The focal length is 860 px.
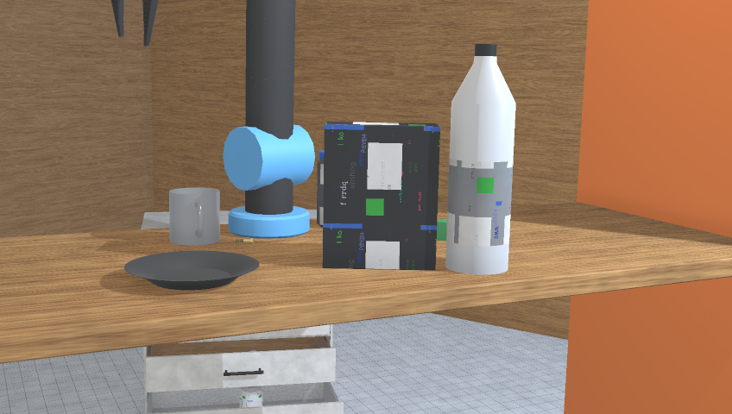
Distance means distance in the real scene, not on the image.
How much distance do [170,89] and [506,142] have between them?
3.99m

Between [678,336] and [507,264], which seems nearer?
[507,264]

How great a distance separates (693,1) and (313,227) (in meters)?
0.78

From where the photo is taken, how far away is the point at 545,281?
1.17 meters

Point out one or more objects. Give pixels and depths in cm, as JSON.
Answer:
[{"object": "plate", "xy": [192, 268], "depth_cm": 116.3}, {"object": "bottle", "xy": [481, 169], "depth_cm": 115.6}]

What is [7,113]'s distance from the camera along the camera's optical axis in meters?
4.21

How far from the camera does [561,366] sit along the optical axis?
343.8cm

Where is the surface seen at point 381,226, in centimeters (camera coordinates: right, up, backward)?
(2.1, -2.7, -118.7)

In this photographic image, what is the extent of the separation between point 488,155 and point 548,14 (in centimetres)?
266.1

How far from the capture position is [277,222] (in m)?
1.39

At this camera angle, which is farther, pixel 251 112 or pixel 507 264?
pixel 251 112

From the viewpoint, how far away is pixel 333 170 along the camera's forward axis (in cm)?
117.4

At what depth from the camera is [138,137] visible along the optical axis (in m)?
4.93

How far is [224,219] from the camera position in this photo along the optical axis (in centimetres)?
296.3

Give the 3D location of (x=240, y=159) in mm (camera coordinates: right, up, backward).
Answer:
(-204, 78, -1397)

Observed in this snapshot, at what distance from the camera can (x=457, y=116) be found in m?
1.17

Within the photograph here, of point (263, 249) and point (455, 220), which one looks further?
point (263, 249)

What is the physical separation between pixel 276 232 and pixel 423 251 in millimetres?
297
